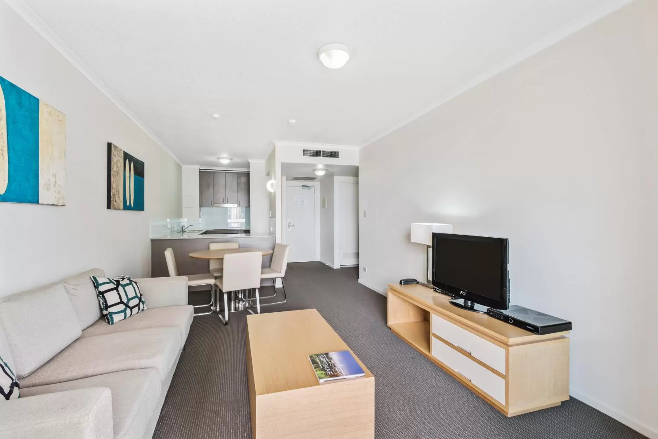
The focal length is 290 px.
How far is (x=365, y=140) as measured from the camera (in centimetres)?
484

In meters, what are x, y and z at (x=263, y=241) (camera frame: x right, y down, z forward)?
(-1.17, 0.38, 5.16)

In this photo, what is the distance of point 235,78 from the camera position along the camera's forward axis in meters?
2.64

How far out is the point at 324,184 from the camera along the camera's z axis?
7332 mm

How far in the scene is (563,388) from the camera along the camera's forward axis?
74.0 inches

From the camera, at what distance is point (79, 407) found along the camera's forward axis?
3.27ft

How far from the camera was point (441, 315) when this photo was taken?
7.79 feet

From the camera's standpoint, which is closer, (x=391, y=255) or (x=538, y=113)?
(x=538, y=113)

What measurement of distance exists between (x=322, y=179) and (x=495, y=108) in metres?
5.14

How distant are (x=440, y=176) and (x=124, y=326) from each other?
317 centimetres

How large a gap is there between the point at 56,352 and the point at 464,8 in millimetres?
3113

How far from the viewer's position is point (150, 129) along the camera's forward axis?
419 cm

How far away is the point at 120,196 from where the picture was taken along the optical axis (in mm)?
3188

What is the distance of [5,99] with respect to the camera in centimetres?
162

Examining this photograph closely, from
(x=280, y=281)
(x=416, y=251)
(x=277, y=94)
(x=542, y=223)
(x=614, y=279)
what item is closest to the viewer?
(x=614, y=279)

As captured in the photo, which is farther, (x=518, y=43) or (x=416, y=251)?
(x=416, y=251)

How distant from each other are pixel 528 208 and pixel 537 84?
93cm

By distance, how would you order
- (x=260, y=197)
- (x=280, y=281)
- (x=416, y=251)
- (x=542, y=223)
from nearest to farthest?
1. (x=542, y=223)
2. (x=416, y=251)
3. (x=280, y=281)
4. (x=260, y=197)

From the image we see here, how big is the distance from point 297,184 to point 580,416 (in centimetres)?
660

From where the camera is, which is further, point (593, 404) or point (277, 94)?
point (277, 94)

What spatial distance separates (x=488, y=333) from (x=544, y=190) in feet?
3.68

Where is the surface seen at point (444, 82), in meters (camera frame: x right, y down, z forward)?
(1.10, -1.31, 2.76)

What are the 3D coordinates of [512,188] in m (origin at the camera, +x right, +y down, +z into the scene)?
(1.50, -0.25, 2.36)
